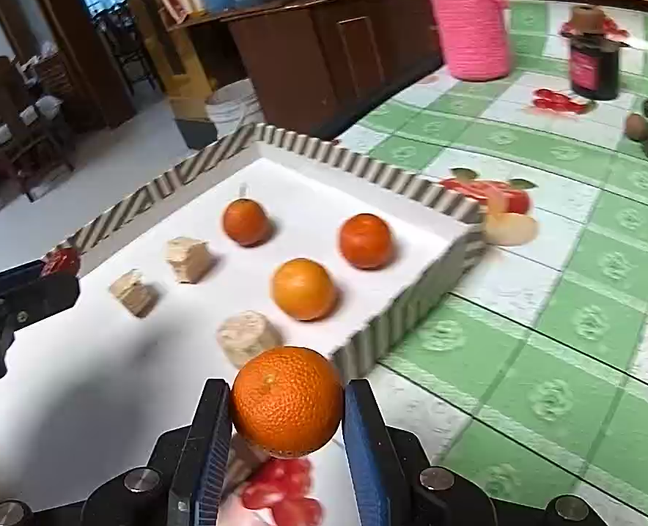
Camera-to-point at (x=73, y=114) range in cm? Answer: 332.3 cm
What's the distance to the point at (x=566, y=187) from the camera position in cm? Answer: 28.9 cm
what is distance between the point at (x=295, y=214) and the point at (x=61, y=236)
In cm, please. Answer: 226.0 cm
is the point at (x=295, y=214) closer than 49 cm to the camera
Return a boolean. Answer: True
